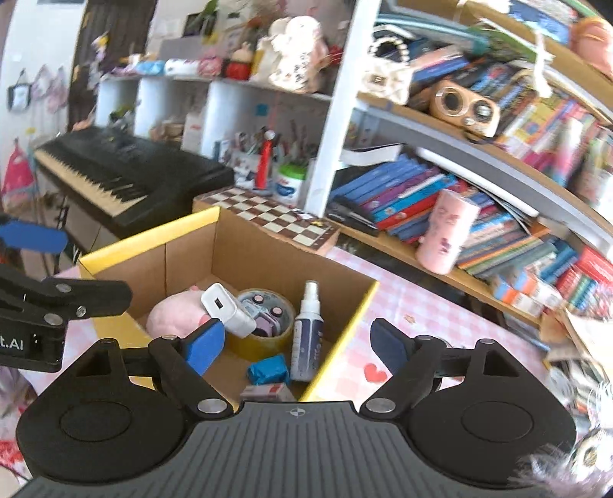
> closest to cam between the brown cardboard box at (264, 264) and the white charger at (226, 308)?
the white charger
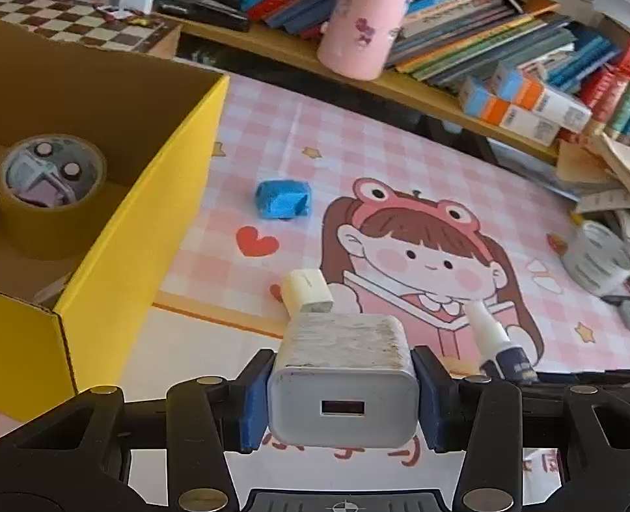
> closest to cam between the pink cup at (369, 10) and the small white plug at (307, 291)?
the small white plug
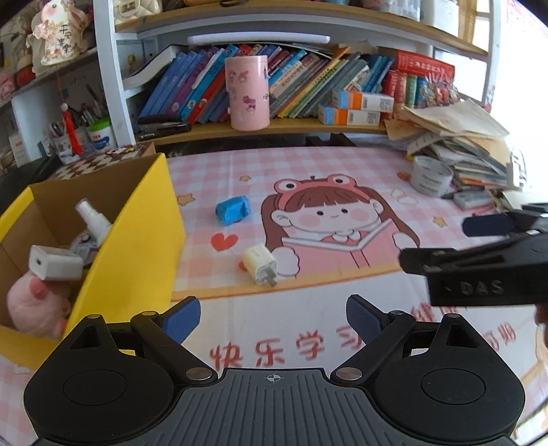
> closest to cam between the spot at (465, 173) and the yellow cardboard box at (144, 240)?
the yellow cardboard box at (144, 240)
